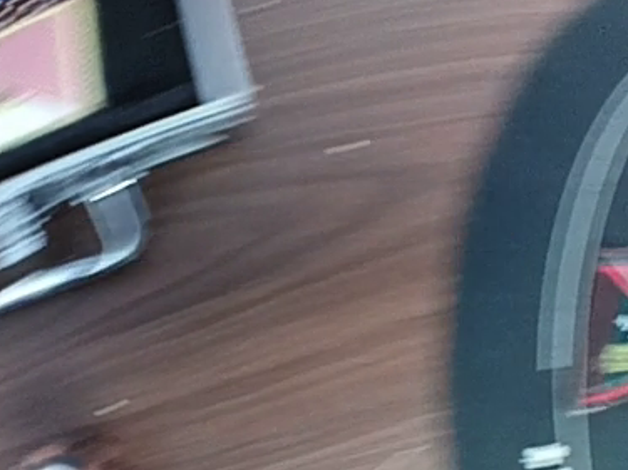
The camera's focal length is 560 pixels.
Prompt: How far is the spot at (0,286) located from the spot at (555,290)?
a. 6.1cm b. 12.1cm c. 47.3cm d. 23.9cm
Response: d

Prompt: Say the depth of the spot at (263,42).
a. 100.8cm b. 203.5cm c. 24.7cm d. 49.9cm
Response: c

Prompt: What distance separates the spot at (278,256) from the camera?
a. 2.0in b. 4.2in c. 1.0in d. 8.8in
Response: d

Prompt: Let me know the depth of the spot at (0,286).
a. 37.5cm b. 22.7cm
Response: b

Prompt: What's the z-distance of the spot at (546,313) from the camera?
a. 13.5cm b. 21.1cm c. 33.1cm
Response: b

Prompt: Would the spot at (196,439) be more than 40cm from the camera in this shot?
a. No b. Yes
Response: a

